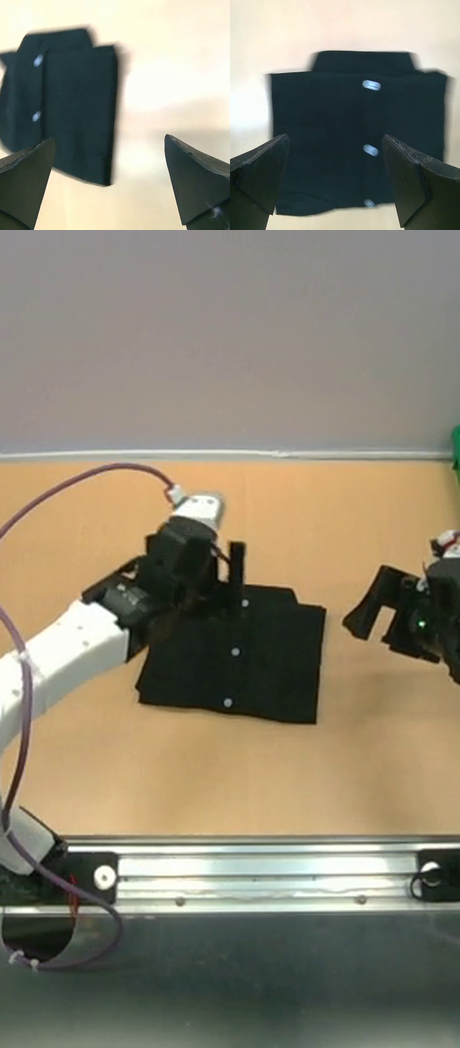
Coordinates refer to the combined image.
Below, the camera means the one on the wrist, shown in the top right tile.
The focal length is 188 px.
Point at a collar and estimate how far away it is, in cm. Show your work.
Location: (363, 59)
Endpoints: (313, 62), (414, 64)
Size in the image = √((414 - 313)² + (64 - 62)²) = 101 px
Physical size ≈ 16.7 cm
Distance from the camera = focal length · physical size / size in the image = 188 · 16.7 / 101 = 31.1 cm
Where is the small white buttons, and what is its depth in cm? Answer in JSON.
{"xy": [370, 85], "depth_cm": 29.2}
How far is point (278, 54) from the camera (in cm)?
28.4
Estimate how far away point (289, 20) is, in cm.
28.6
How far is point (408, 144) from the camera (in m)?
0.303
